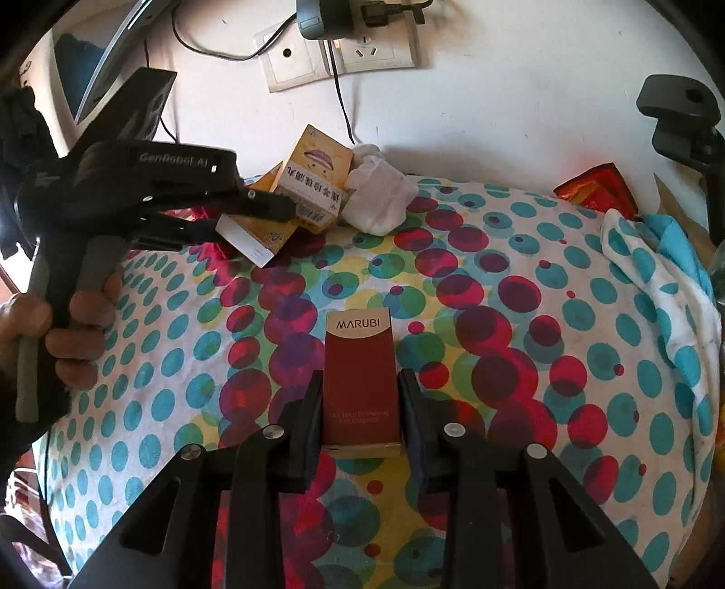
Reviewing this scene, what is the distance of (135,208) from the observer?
12.4 cm

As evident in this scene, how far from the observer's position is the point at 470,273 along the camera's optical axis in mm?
165

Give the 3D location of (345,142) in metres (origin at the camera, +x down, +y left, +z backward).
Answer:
(-0.182, 0.018, -0.269)

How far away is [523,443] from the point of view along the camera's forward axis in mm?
97

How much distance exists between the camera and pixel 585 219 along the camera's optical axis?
0.180 m

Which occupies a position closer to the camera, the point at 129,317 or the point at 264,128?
the point at 129,317

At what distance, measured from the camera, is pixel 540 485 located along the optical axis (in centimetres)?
4.9

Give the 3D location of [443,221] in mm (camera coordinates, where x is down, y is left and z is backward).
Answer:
(-68, -64, -204)

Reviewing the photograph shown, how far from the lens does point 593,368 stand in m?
0.107

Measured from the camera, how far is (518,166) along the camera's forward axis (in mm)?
209

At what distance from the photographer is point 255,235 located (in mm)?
180

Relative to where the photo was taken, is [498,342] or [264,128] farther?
[264,128]

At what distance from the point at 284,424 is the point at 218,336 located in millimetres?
118

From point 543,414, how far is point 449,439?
67 millimetres

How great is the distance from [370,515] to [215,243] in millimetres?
231

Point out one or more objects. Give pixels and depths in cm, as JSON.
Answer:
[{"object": "dark red box", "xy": [360, 385], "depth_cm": 10.0}]

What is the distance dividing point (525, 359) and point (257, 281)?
0.611 ft

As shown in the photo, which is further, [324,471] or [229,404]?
[229,404]
